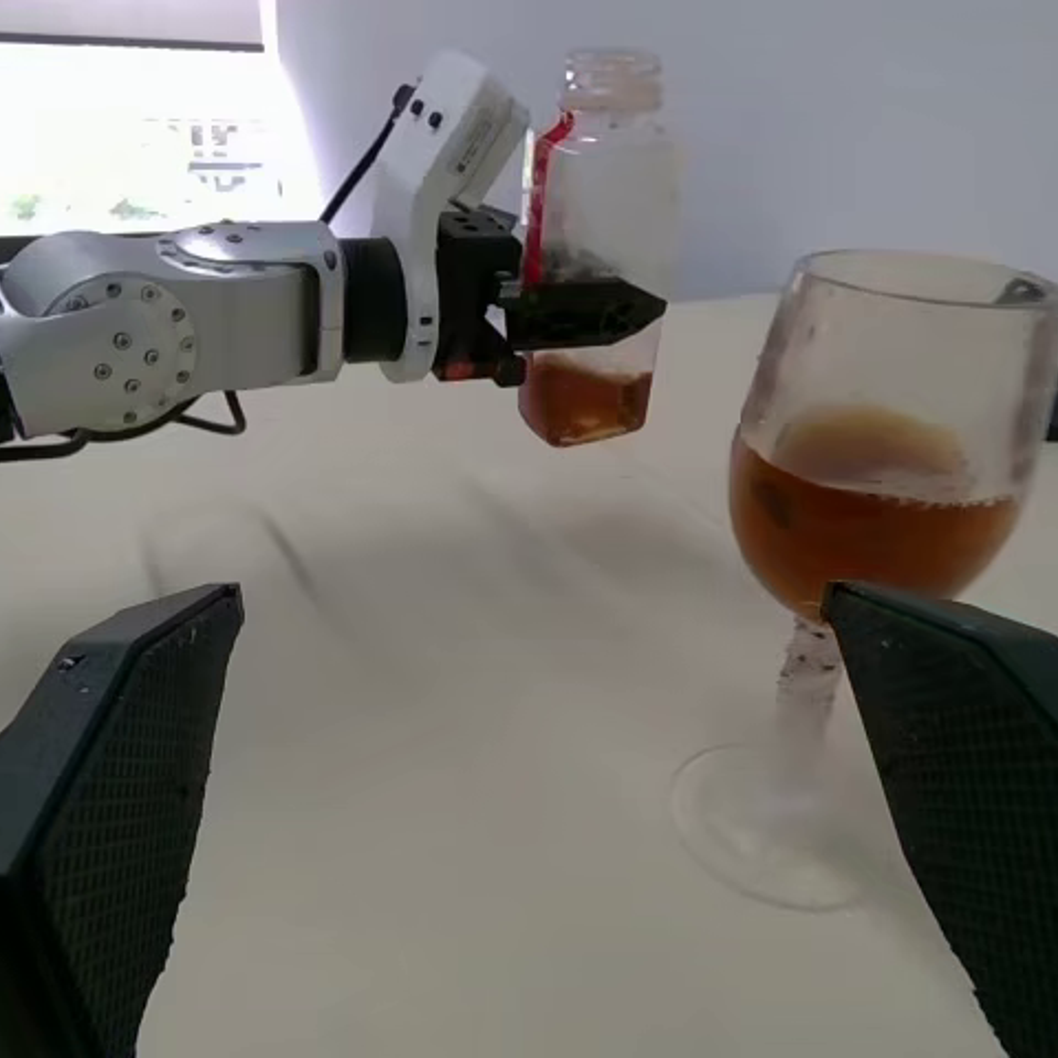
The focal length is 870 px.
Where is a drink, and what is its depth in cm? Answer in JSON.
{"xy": [858, 494], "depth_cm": 19.0}
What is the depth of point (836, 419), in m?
0.191
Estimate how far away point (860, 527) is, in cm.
19.3
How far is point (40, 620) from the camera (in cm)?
34.6
